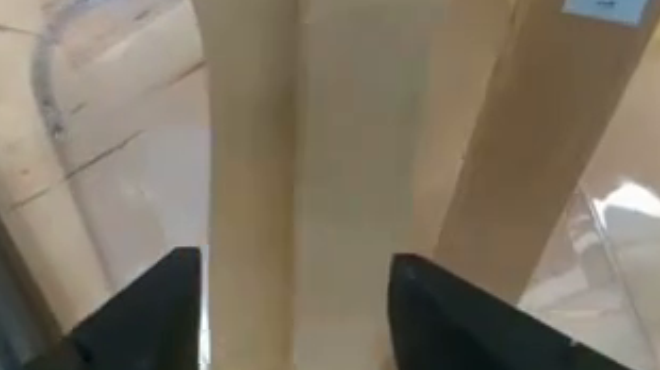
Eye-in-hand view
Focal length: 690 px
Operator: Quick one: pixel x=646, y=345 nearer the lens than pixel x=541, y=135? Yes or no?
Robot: No
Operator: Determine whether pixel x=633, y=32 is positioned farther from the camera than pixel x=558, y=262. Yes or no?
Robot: No
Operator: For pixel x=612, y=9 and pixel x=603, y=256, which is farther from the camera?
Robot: pixel x=603, y=256
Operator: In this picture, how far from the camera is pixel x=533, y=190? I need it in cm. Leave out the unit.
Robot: 12.8
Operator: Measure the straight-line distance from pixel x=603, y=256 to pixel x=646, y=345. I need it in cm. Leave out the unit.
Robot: 2.8
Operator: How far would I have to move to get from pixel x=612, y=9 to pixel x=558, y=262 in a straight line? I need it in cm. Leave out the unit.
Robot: 11.3
